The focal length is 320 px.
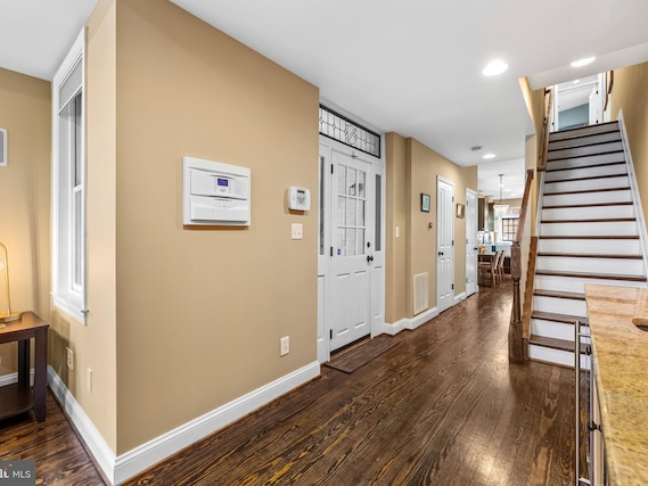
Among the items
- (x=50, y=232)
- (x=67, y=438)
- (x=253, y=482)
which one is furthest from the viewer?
(x=50, y=232)

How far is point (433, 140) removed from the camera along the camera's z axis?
417 centimetres

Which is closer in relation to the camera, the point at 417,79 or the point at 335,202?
the point at 417,79

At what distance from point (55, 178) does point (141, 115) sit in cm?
126

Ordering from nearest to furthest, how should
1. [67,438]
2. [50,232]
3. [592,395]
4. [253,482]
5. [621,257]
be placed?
[592,395]
[253,482]
[67,438]
[50,232]
[621,257]

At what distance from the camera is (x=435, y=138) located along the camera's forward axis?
160 inches

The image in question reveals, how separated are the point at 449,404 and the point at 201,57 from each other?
2.77 m

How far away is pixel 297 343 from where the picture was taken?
8.27ft

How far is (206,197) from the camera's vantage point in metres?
1.85

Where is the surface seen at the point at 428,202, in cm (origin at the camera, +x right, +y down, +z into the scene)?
(146, -57, 447)

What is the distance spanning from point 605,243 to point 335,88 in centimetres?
338

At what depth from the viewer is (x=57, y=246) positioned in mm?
2341

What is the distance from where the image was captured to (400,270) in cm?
397

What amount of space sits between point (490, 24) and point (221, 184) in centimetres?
185

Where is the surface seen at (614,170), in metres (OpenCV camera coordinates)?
(3.82, -0.96, 4.25)

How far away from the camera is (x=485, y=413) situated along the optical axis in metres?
2.16

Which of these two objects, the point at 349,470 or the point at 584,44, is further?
the point at 584,44

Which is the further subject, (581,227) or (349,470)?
(581,227)

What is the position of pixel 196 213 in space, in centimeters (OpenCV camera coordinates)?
(-72, -17, 180)

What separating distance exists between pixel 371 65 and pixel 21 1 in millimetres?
2045

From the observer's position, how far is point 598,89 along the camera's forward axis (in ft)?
23.7

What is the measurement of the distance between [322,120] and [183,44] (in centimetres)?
145

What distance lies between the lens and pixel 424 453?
5.81ft
